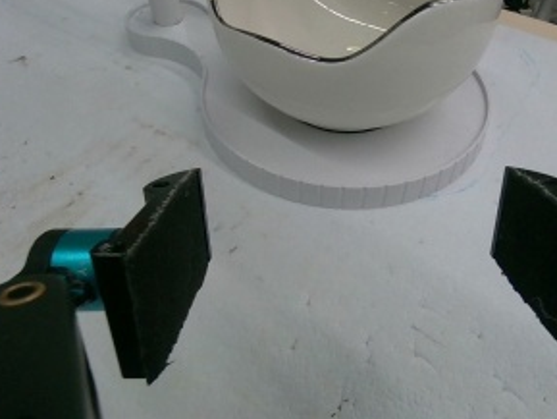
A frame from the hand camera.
estimated 3D distance, the surface at (16,246) to the surface at (184,12) (metres) ... 0.196
depth of the surface at (345,418) (metres) ... 0.139
the surface at (16,246) camera range (metres) ... 0.196
the surface at (12,22) observed depth (metres) ... 0.335
direct distance the surface at (137,62)–the surface at (345,418) (metres) ... 0.255
range to the surface at (184,12) (metres) ... 0.305
